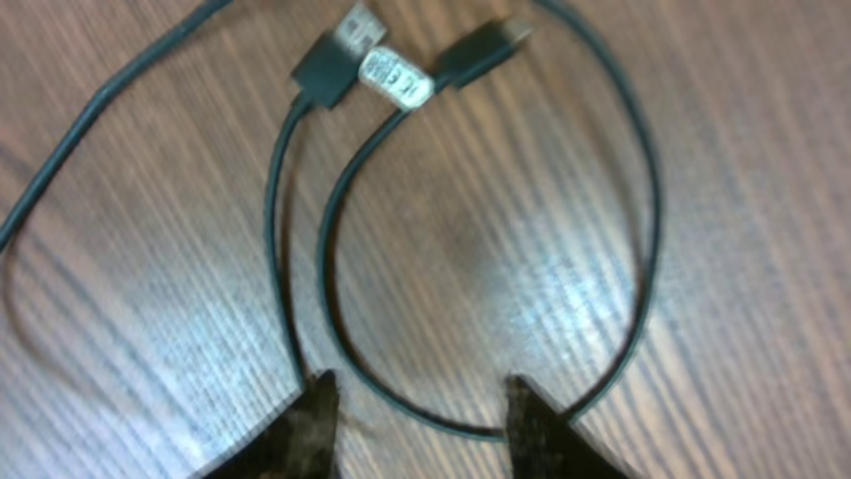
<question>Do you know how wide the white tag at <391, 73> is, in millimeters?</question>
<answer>12 mm</answer>
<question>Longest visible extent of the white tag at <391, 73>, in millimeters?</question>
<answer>23 mm</answer>
